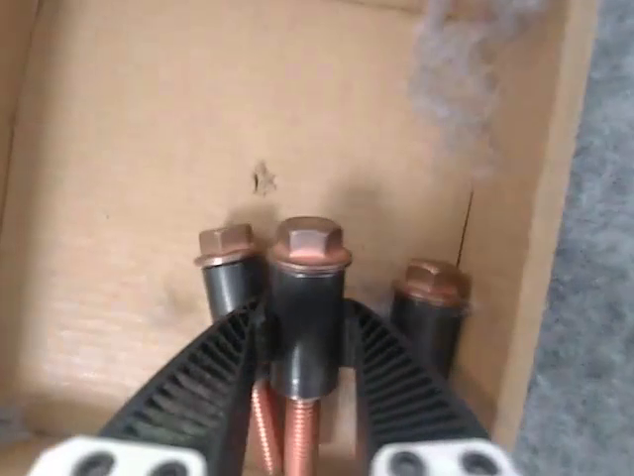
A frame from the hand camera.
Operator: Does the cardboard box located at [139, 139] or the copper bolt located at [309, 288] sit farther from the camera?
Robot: cardboard box
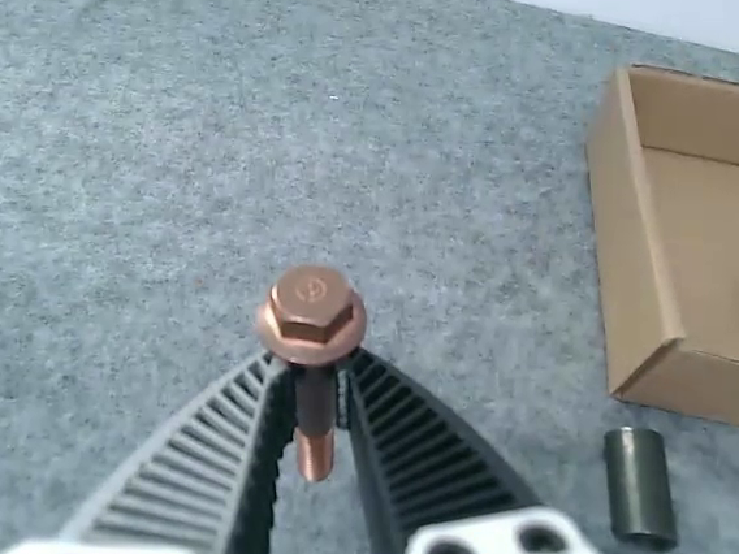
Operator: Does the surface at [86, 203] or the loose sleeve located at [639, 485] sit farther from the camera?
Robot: surface at [86, 203]
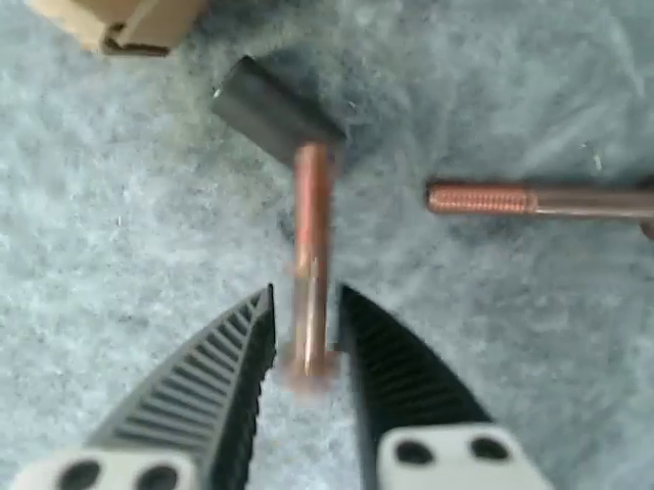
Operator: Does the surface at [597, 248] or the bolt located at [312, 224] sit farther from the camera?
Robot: surface at [597, 248]
